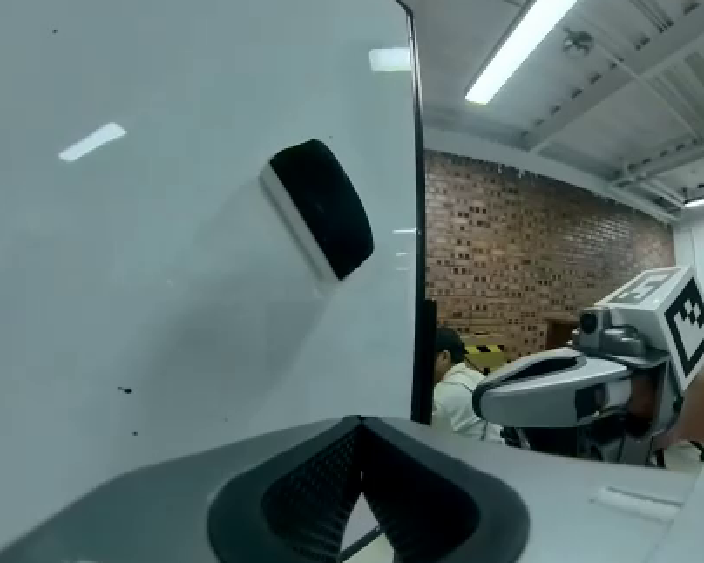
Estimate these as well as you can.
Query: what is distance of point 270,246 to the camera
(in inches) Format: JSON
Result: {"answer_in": 8.5}
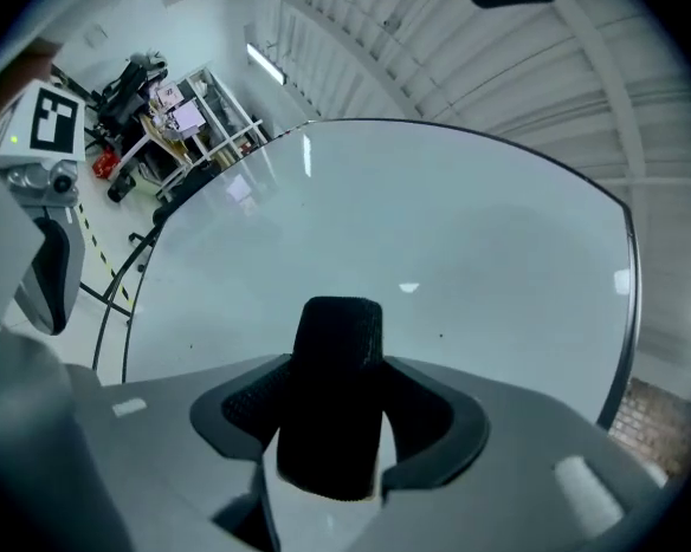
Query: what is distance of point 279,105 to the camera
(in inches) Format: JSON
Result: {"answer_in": 107.8}
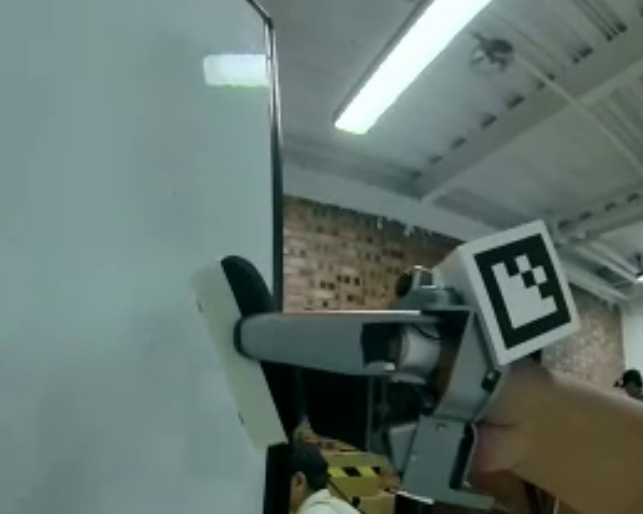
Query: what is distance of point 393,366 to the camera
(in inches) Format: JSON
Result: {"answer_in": 7.9}
